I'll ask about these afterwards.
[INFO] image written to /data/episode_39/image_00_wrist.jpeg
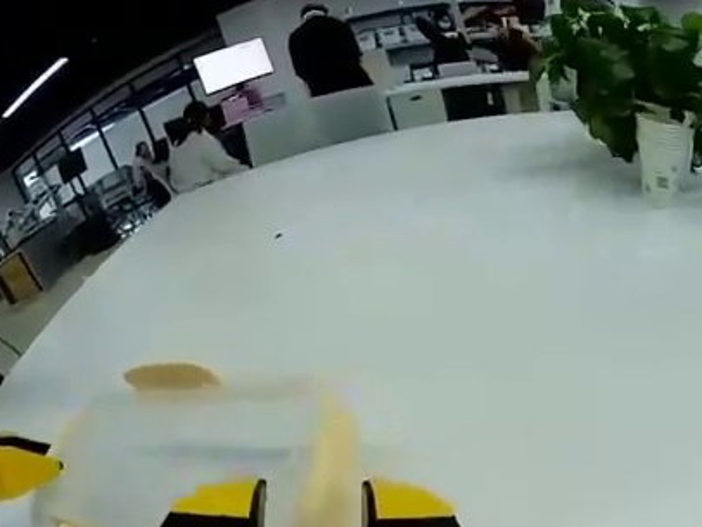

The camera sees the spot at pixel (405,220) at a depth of 0.45 m.
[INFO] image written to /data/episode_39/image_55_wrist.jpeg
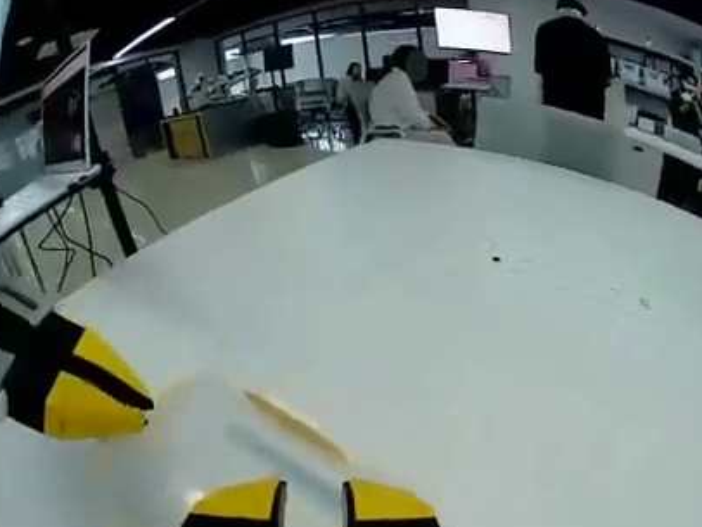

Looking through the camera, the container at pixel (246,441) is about 0.24 m away.
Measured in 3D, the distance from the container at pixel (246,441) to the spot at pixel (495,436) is 0.18 m.
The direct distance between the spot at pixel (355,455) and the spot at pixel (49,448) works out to 0.28 m.
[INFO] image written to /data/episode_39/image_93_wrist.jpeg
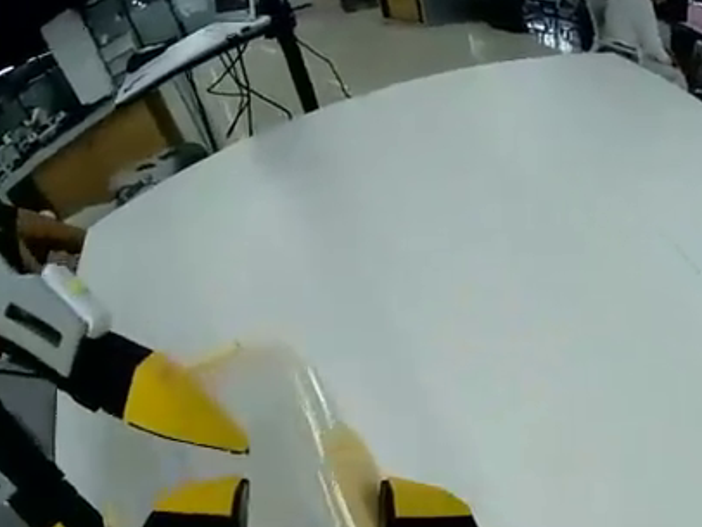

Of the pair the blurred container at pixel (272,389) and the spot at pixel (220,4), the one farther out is the spot at pixel (220,4).
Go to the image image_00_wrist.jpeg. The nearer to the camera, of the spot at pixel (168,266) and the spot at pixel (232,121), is the spot at pixel (168,266).
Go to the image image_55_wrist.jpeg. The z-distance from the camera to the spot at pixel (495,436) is 0.23 m.
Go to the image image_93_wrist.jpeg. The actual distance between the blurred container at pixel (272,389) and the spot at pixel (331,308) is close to 0.07 m.
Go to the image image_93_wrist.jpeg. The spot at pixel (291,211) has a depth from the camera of 0.35 m.
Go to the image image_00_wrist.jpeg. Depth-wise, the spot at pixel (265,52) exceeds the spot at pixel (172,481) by 2.44 m.
